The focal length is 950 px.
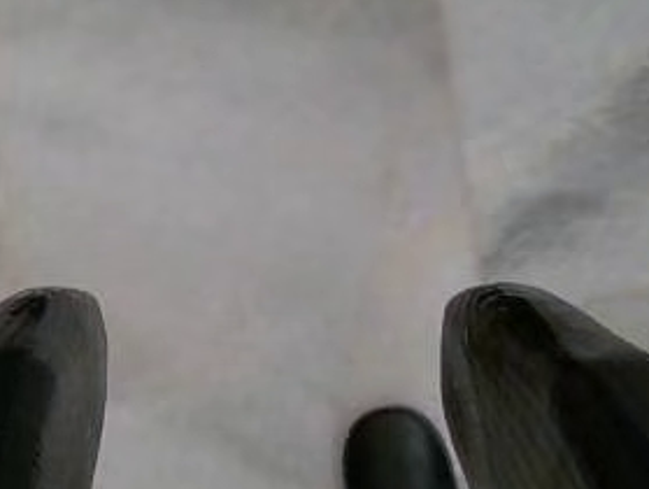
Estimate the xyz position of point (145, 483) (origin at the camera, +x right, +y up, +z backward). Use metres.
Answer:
(-0.125, -0.165, -0.645)

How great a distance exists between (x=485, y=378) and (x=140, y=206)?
0.597m

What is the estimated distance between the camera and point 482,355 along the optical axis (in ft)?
0.301

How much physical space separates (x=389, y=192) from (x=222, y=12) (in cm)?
17.8

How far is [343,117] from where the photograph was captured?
0.658 m

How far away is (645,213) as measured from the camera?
24.99 inches

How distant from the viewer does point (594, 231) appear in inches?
25.04

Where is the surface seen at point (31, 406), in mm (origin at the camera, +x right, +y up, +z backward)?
(-22, -12, -69)

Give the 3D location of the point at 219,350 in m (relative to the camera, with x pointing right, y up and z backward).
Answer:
(-0.073, -0.073, -0.649)

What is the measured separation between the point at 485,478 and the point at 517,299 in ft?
0.057

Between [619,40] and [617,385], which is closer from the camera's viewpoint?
[617,385]

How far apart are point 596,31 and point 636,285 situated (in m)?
0.169

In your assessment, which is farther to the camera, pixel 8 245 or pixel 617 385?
pixel 8 245

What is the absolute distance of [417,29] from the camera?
0.661 metres

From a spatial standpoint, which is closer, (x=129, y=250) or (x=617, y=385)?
(x=617, y=385)

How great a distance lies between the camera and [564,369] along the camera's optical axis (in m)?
0.077

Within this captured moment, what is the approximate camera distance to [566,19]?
653 millimetres

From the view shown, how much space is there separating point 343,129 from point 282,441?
0.216 m

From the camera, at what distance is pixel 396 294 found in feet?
2.101

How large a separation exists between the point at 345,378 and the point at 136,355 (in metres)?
0.147

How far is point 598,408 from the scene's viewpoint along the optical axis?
72 mm
